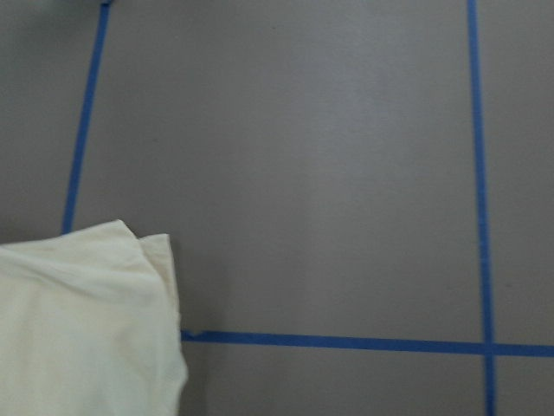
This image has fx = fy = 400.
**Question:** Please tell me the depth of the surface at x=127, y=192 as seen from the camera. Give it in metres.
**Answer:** Around 0.391 meters

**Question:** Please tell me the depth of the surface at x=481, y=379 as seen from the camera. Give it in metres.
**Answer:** Around 0.350 meters

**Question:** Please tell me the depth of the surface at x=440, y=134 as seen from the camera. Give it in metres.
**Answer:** Around 0.403 meters

